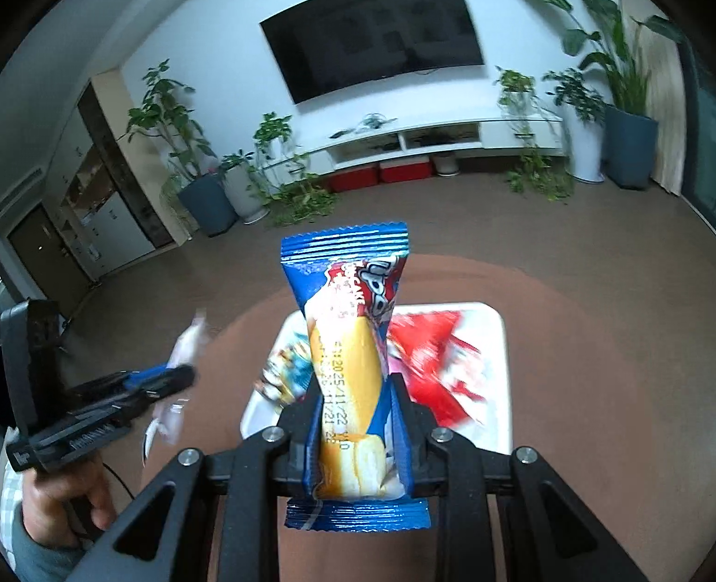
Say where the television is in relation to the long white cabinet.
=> The television is on the wall above the long white cabinet.
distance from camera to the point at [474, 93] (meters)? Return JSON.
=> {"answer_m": 1.49}
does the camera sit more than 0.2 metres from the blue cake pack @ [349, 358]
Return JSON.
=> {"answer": false}
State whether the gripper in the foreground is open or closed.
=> Closed around a snack pack
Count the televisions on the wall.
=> There is one television on the wall.
